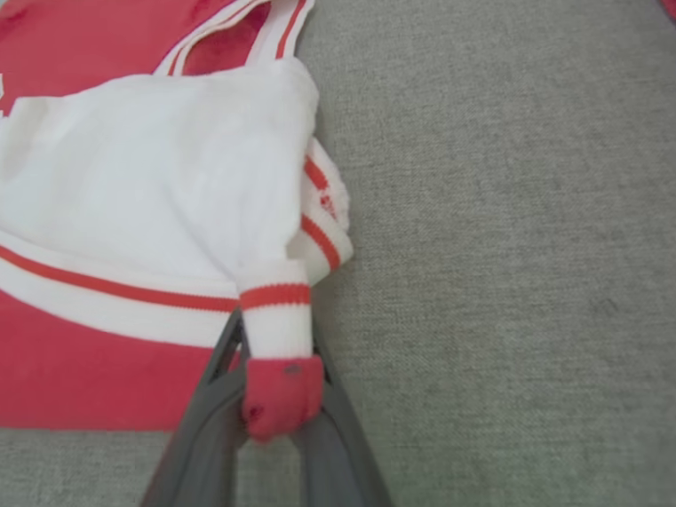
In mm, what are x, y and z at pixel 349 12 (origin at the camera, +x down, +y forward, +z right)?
(-107, 195, 5)

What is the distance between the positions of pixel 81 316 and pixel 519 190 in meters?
0.138

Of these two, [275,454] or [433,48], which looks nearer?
[275,454]

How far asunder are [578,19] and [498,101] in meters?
0.053

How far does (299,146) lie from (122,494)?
0.111m

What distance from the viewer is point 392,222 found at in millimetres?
140

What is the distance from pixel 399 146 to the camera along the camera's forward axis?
153 mm

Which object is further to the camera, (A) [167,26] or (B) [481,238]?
(A) [167,26]

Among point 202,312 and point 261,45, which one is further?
point 261,45

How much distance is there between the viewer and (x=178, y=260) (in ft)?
0.409

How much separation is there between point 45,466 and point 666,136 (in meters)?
0.213

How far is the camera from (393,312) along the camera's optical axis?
0.127m

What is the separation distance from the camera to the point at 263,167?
0.400 feet

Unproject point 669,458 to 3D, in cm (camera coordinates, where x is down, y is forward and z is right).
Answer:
(4.5, 10.5, 7.3)

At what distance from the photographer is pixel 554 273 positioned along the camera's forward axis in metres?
0.127

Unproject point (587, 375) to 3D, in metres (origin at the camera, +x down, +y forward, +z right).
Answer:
(0.030, 0.114, 0.060)

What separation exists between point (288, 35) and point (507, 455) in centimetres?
17.4

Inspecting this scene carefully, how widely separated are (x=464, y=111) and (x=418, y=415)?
4.03 inches

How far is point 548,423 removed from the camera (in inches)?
4.35

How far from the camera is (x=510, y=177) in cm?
14.3

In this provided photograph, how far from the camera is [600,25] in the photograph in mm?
171
